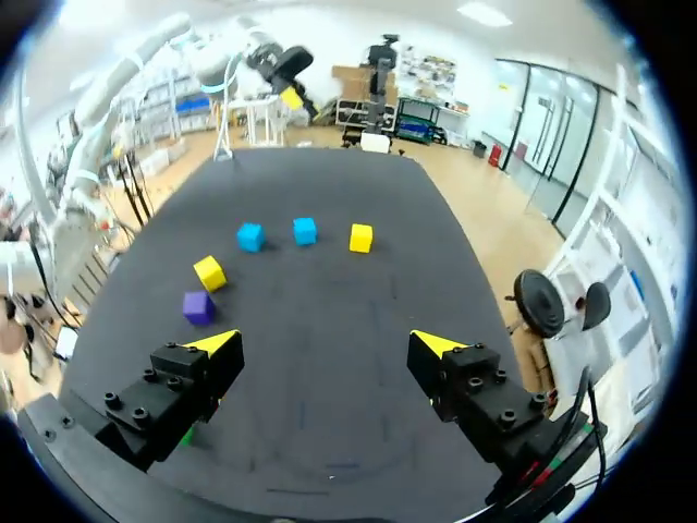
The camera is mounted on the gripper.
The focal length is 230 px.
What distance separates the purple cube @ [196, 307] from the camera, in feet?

0.7

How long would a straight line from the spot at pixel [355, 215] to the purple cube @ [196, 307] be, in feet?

1.0

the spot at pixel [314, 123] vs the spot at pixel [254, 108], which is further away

spot at pixel [314, 123]

